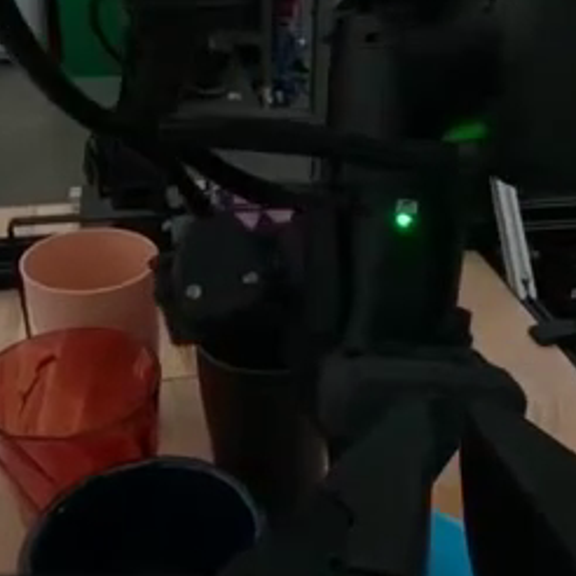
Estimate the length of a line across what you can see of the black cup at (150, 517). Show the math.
Physical size ≈ 9.7 cm
Edges: (38, 517), (261, 517)
Size in pixels = 261 - 38 = 223 px
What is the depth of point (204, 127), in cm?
23.6
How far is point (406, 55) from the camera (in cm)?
23.7
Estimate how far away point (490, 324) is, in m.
0.75
